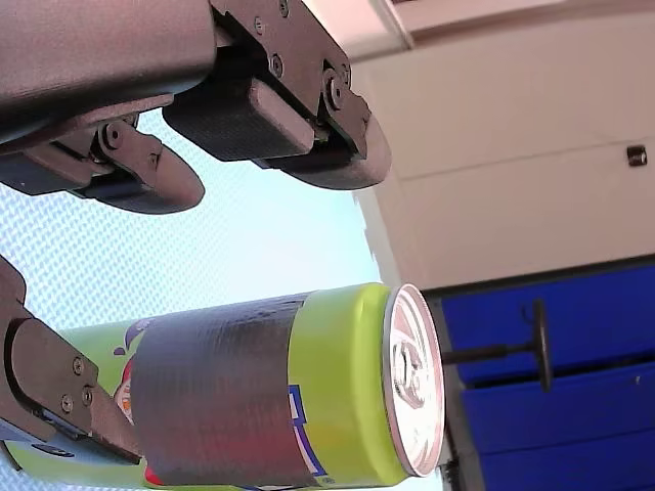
[request] Give the 3D distance separating point (349,255) and point (70,375).
[A] 24.9 inches [B] 17.7 inches [C] 12.5 inches [D] 8.9 inches
[reply] [B]
[request] How far does the camera sit from point (369,390)?
[A] 14.5 inches [B] 4.1 inches [C] 6.3 inches [D] 9.5 inches
[reply] [C]
[request] Along the viewing direction, how far away is point (408,25)?
[A] 198.3 inches [B] 94.1 inches
[reply] [B]
[request] At what distance from the camera does point (416,471) appear?
[A] 36.6 inches [B] 20.6 inches [C] 11.6 inches [D] 6.5 inches
[reply] [D]
[request] From the camera, how far is point (70,375)?
[A] 1.5 inches [B] 2.7 inches [C] 0.8 inches [D] 5.0 inches
[reply] [D]
[request] Point (256,81) and point (349,255): which of them is farther from the lens?
[A] point (349,255) [B] point (256,81)
[reply] [A]
[request] camera to point (516,21) distance pls
[A] 124.6 inches [B] 83.2 inches
[reply] [B]
